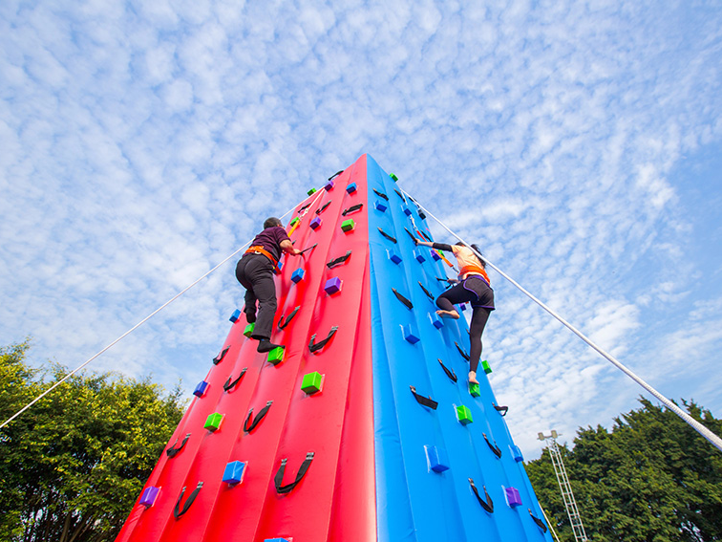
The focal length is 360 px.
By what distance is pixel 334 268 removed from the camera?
3.06 metres

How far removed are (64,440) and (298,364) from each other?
32.8 ft

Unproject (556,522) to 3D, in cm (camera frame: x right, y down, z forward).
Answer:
(1059, 1360, 1874)

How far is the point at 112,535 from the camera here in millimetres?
9966

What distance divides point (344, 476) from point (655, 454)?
23.8m

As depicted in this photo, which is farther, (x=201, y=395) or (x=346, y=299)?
(x=201, y=395)

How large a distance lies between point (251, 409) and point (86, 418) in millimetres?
9933

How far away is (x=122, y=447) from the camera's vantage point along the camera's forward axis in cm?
946

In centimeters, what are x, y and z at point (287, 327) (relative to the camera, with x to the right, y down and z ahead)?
(-58, 46, 290)

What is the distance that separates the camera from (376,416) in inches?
71.4

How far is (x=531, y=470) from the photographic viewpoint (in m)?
23.0

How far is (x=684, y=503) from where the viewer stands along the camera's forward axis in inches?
608

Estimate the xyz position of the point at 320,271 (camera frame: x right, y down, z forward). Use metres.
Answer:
(-0.35, 0.00, 3.18)

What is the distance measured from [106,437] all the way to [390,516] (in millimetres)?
10955

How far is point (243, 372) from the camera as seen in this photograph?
313 centimetres

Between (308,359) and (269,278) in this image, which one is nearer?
(308,359)

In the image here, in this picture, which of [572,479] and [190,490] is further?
[572,479]

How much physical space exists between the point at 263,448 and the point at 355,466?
84 centimetres

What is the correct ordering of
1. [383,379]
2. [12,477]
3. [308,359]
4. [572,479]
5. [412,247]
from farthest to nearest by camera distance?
[572,479]
[12,477]
[412,247]
[308,359]
[383,379]

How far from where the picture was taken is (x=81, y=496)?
8.61 meters

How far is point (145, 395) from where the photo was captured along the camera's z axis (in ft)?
38.2

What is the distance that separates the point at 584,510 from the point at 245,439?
2223cm

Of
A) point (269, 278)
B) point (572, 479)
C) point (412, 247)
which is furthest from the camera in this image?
point (572, 479)
